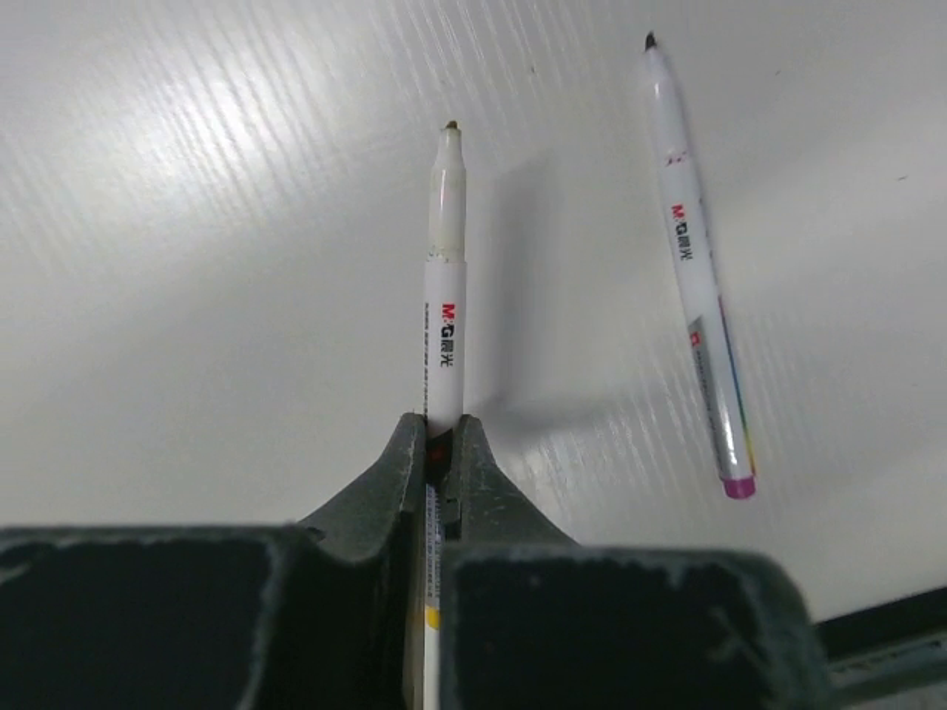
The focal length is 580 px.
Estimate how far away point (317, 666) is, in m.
0.042
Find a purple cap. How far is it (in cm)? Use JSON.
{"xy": [737, 488], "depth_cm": 17.2}
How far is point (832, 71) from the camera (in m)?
0.150
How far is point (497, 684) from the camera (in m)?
0.030
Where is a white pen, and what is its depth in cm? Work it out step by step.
Position in the image: (682, 206)
Edge pixels: (648, 34), (740, 497)
Size in pixels = √((740 − 648)² + (497 − 34)²) = 472 px
Actual size ≈ 13.2 cm
Distance from the camera = focal length × actual size / size in pixels = 580 × 13.2 / 472 = 16.2 cm
